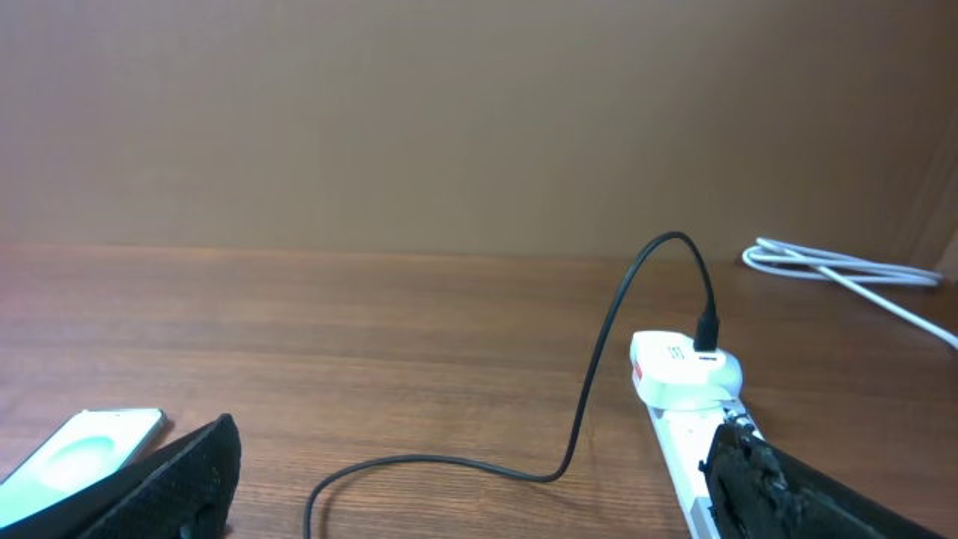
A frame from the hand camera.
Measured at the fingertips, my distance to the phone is thirty-six centimetres.
